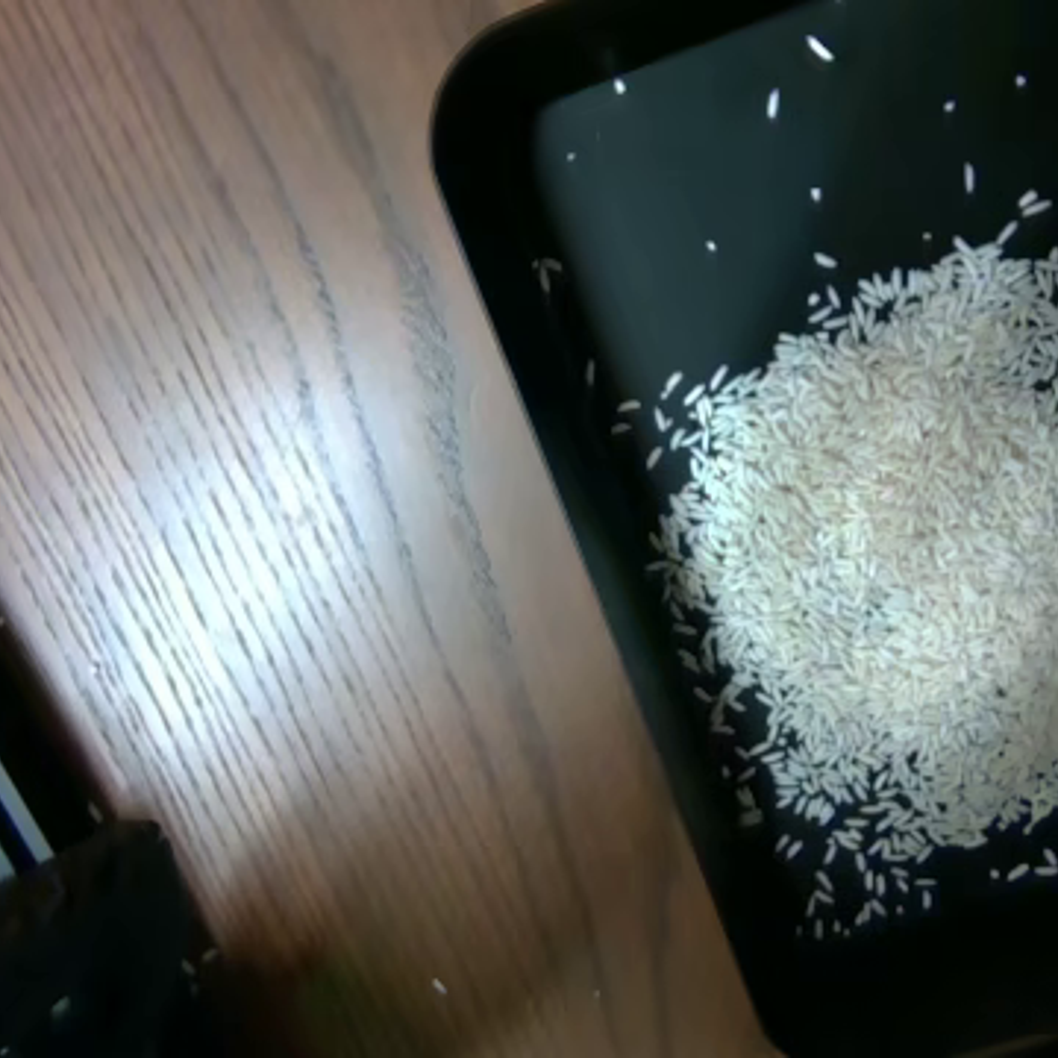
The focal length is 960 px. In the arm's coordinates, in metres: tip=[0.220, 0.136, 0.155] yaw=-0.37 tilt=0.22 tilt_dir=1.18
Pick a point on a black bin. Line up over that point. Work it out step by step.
Black bin: at (586, 442)
Spot straight below the gripper: (612, 513)
Gap right in the image ≈ -0.008 m
Gap up in the image ≈ 0.020 m
Image right, in the arm's axes = (cos(yaw), sin(yaw)) = (cos(-0.37), sin(-0.37)) = (0.932, -0.362)
Image up, in the arm's axes = (-sin(yaw), cos(yaw)) = (0.362, 0.932)
Move = gap right * image right + gap up * image up = -0.008 * (0.932, -0.362) + 0.020 * (0.362, 0.932) = (0.000, 0.022) m
Goal = tip + move = (0.220, 0.136) + (0.000, 0.022) = (0.220, 0.158) m
Length of the move = sqrt(0.000^2 + 0.022^2) = 0.022 m
Lined up before moving (within 0.02 m)? 0.022 >= 0.02, so no
